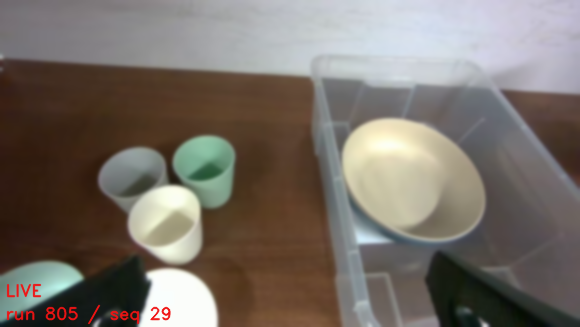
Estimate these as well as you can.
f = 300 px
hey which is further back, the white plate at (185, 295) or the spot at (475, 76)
spot at (475, 76)
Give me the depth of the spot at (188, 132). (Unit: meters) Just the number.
0.512
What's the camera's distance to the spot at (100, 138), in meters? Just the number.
0.490
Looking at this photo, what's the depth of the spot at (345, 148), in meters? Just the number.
0.448
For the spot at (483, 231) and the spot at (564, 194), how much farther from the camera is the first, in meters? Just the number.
0.101
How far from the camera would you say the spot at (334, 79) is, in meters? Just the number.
0.478
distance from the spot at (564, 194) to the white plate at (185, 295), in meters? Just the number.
0.447
